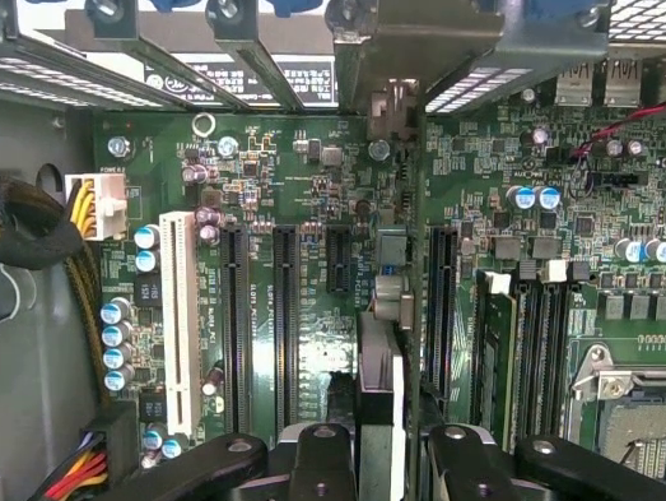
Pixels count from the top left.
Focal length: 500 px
Point [359, 216]: more than 10cm from the lens or not?
Answer: Yes.
Where along the depth axis is point [535, 369], counting from the camera? Use centimetres. Leave out the unit.
Answer: 20.4
How much is the distance from point [535, 369] to point [220, 375]? Use centimetres. Leave out the unit.
Answer: 12.9
Length of the straight line joining point [171, 290] and point [330, 144]? Use centimetres. Leave out the unit.
Answer: 8.2
How far does point [171, 290] lie from the point of view of this shot? Use centimetres. Leave out the unit.
Answer: 19.1
What distance separates point [97, 161] from the camera? Use centimetres. Leave out the unit.
Answer: 19.6
